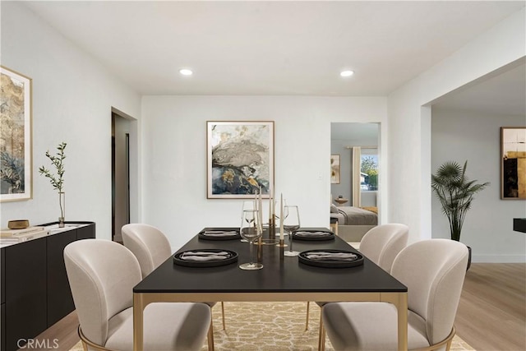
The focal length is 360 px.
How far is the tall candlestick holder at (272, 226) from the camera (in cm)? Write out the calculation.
Endpoints: (271, 214), (272, 239)
Real size ≈ 14.8 cm
Apparent size = √((272 − 271)² + (239 − 214)²) = 25 px
Distance = focal length × real size ÷ apparent size = 360 × 14.8 ÷ 25 = 213.1 cm
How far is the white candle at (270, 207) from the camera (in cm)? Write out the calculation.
Endpoints: (271, 196), (270, 221)
Real size ≈ 14.4 cm
Apparent size = √((271 − 270)² + (221 − 196)²) = 25 px
Distance = focal length × real size ÷ apparent size = 360 × 14.4 ÷ 25 = 207.4 cm
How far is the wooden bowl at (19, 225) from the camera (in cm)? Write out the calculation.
Endpoints: (7, 225), (29, 224)
Real size ≈ 14.9 cm
Apparent size = √((29 − 7)² + (225 − 224)²) = 22 px
Distance = focal length × real size ÷ apparent size = 360 × 14.9 ÷ 22 = 243.8 cm
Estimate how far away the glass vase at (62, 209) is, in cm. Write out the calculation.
Endpoints: (61, 191), (61, 227)
Real size ≈ 32.1 cm
Apparent size = 227 − 191 = 36 px
Distance = focal length × real size ÷ apparent size = 360 × 32.1 ÷ 36 = 321.0 cm
